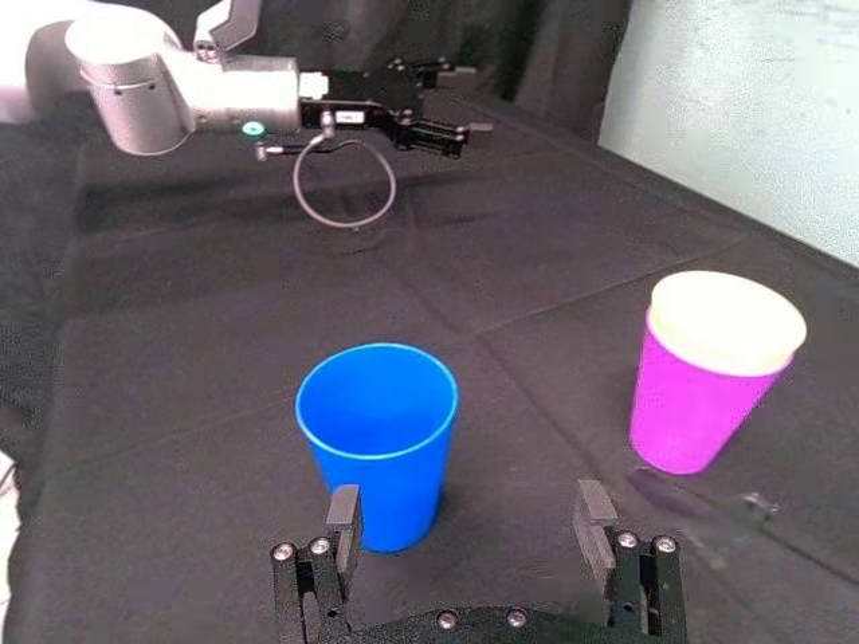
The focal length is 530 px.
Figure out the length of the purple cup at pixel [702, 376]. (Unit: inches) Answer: approximately 4.0 inches
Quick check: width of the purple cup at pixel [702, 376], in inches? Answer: approximately 2.4 inches
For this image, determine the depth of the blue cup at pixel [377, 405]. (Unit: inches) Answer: approximately 9.9 inches
